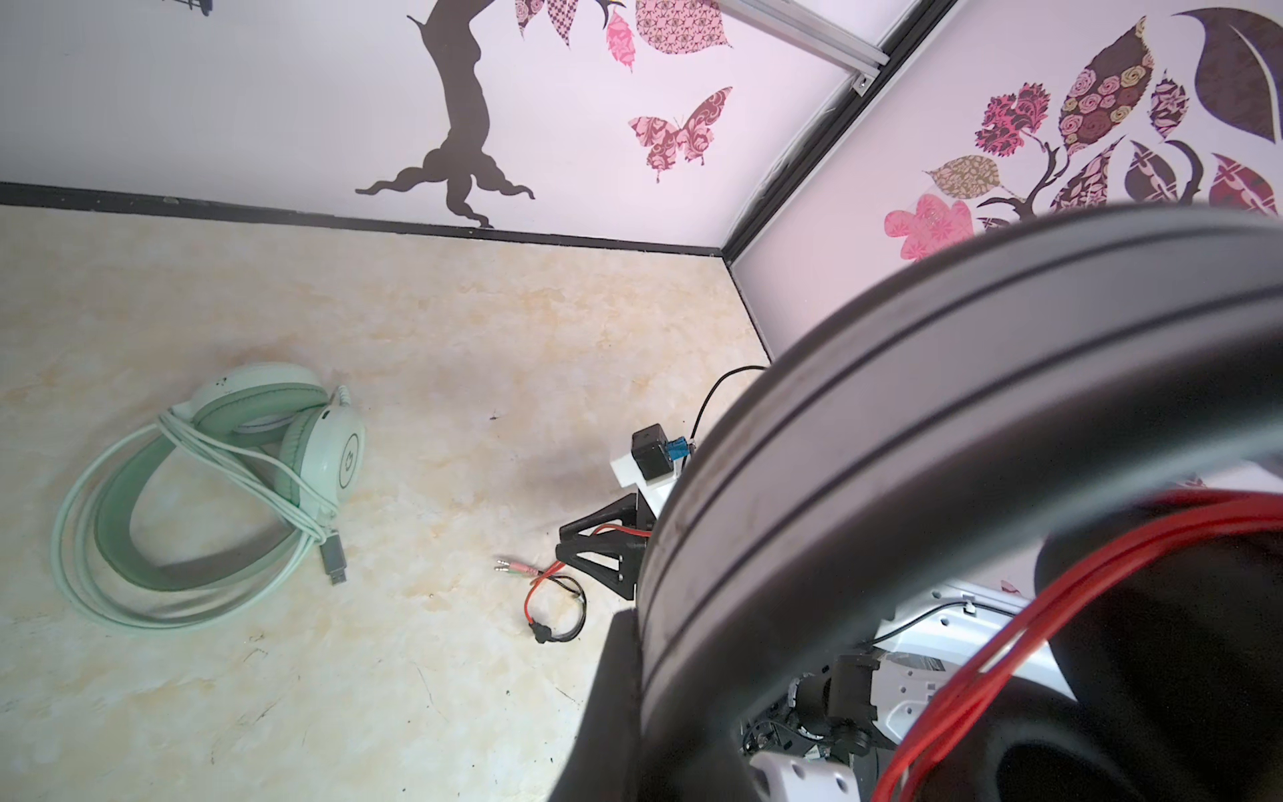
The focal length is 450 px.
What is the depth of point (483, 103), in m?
0.60
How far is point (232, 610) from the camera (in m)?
0.39
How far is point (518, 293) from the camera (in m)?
0.71
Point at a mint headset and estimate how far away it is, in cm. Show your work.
Pixel: (264, 405)
Opposite edges: (178, 405), (242, 607)
Apparent size = sqrt((242 - 178)^2 + (607 - 405)^2) = 212 px
Real size: about 18.0 cm
Distance = focal length * real size / apparent size = 450 * 18.0 / 212 = 38.2 cm
